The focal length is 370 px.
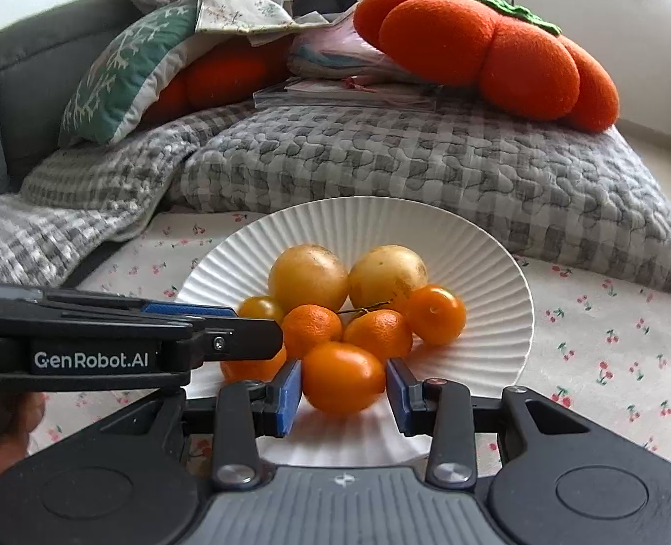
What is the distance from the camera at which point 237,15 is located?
0.460 meters

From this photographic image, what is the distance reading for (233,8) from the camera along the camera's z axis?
1.500 ft

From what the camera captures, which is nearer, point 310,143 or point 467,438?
point 467,438

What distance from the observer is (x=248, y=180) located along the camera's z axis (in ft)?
1.164

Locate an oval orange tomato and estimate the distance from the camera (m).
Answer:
(344, 378), 0.132 m

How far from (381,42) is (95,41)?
77.4cm

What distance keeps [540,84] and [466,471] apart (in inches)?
14.63

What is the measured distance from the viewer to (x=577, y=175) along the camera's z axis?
25.4 centimetres

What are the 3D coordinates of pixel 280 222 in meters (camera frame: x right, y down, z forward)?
(-0.042, -0.038, 0.278)

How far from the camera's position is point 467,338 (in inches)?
7.45

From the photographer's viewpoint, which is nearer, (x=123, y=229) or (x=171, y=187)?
(x=123, y=229)

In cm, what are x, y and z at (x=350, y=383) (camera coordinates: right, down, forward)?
(0.5, 4.1, 13.2)

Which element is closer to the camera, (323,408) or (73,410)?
(323,408)

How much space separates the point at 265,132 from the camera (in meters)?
0.366

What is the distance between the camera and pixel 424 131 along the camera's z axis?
0.328m

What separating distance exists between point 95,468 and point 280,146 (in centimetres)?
33.6

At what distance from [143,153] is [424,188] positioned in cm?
33.4

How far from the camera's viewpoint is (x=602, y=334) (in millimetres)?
203
